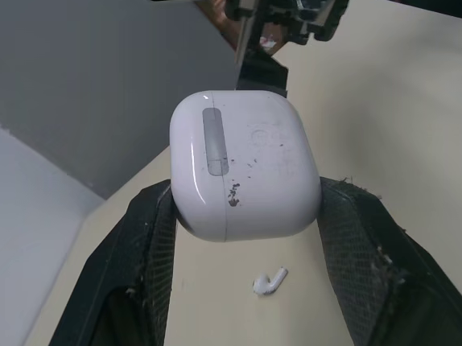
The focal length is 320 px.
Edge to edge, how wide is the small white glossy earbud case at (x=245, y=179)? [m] Roughly 0.041 meters.
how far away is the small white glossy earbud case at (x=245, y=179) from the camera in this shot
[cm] Roughly 8.5 centimeters.
